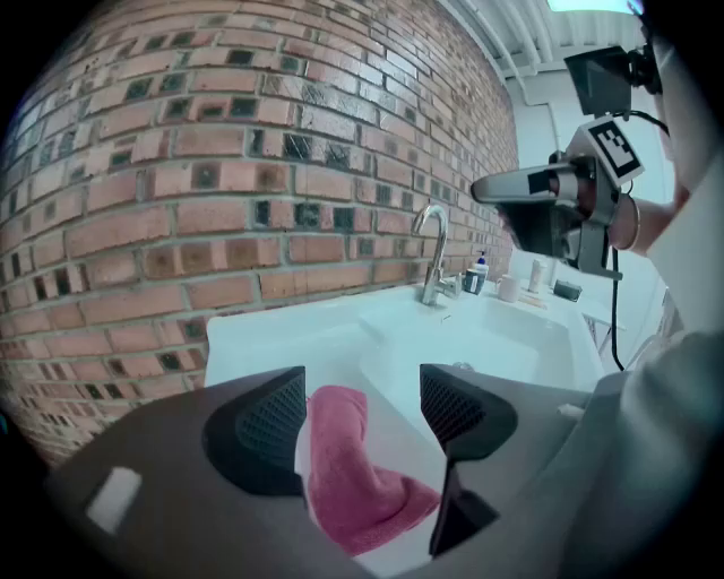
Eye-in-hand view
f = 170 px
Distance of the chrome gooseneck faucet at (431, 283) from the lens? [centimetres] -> It's roughly 44.4 centimetres from the lens.
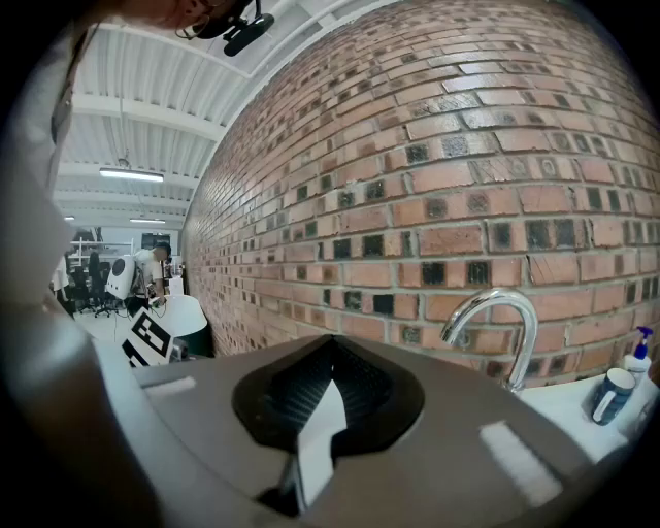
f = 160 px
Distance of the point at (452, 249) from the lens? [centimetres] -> It's roughly 23.3 centimetres from the lens.
